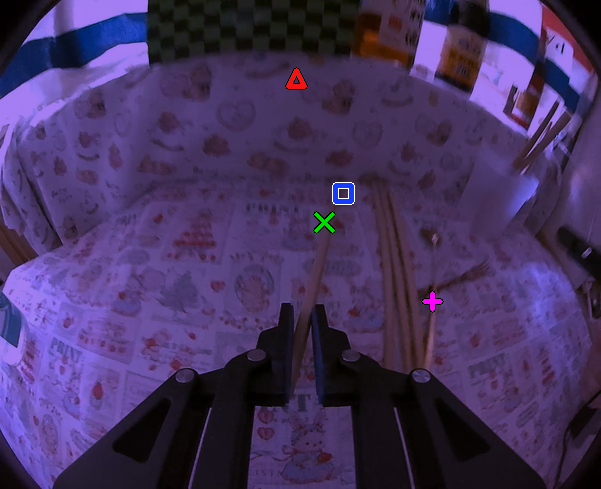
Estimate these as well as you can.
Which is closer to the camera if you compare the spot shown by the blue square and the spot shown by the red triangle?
The spot shown by the red triangle is in front.
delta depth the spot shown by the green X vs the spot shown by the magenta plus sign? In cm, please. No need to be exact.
by 4 cm
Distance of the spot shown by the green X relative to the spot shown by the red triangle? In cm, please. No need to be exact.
14 cm
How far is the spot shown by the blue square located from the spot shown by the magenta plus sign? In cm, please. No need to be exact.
Looks like 15 cm.
